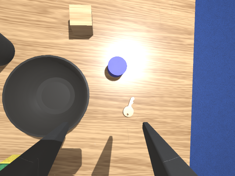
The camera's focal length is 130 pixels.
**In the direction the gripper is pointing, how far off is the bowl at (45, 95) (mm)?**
106 millimeters.

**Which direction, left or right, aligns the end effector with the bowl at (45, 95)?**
Left.

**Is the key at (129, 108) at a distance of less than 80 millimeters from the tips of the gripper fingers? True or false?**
False.

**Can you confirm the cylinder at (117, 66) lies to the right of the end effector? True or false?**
True.

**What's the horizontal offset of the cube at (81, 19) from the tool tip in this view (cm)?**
5 centimeters left.

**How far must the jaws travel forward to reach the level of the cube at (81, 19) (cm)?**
13 centimeters.

